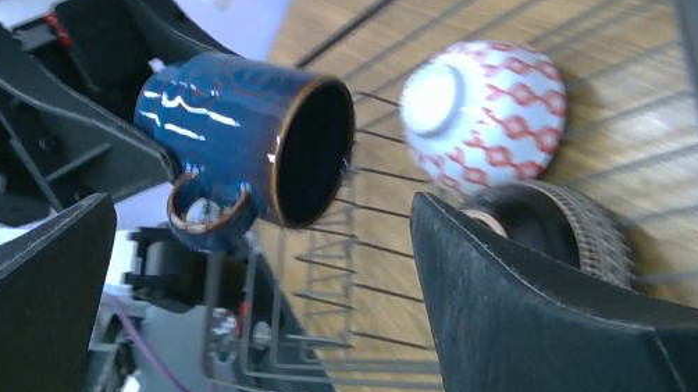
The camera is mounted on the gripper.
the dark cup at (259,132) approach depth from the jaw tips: 4.6cm.
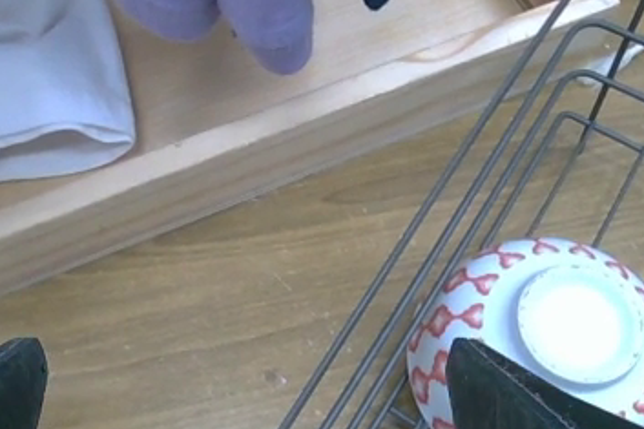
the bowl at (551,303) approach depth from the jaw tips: 8.8cm.
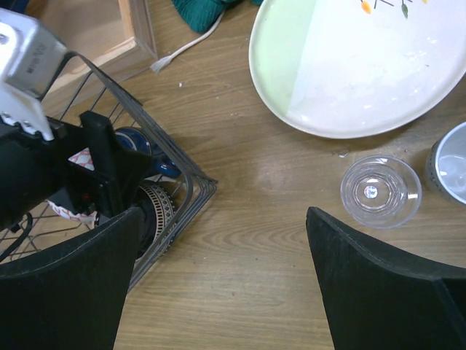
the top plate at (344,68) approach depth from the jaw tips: 18.1cm.
